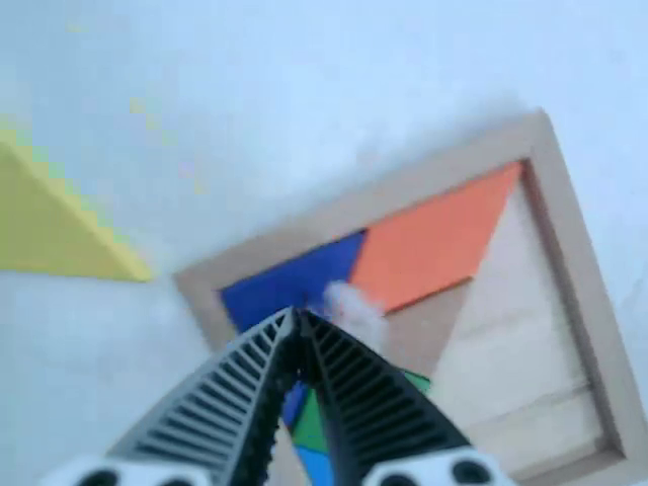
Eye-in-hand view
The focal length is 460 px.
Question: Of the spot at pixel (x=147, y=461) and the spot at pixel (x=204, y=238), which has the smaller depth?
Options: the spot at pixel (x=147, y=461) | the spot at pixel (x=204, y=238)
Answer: the spot at pixel (x=147, y=461)

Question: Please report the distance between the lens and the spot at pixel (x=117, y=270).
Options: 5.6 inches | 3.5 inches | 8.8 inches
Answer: 5.6 inches

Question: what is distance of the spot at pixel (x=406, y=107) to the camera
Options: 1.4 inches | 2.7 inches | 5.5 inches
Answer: 5.5 inches

